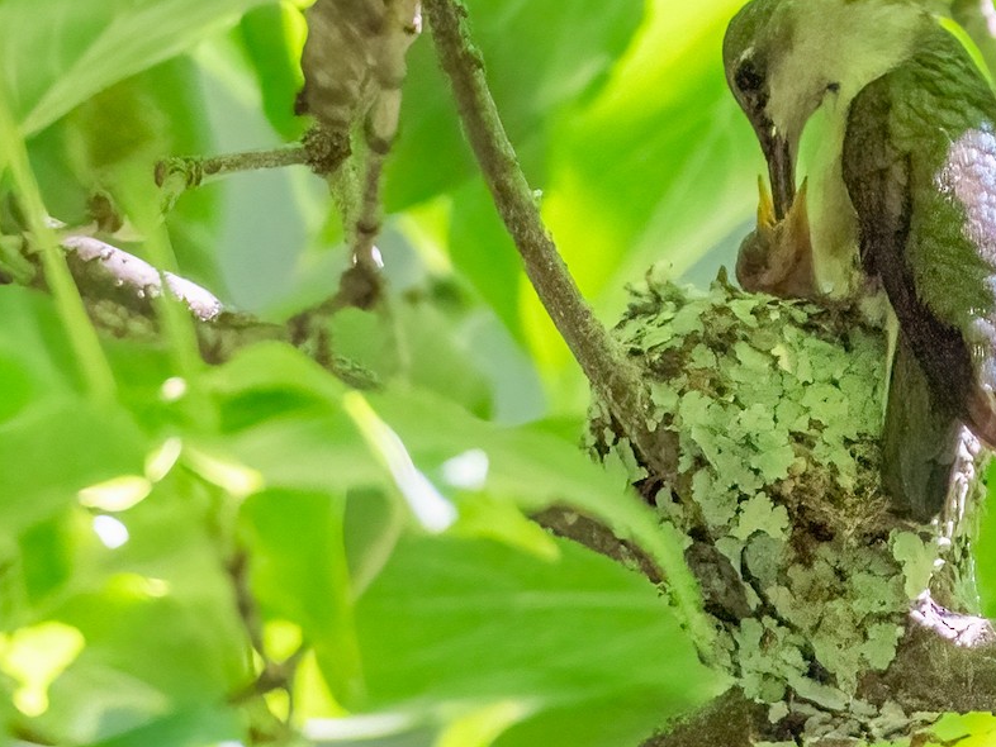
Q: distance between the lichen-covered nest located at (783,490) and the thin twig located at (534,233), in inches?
1.9
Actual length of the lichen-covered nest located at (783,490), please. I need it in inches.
2.1
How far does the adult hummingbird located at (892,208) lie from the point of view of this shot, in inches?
8.5
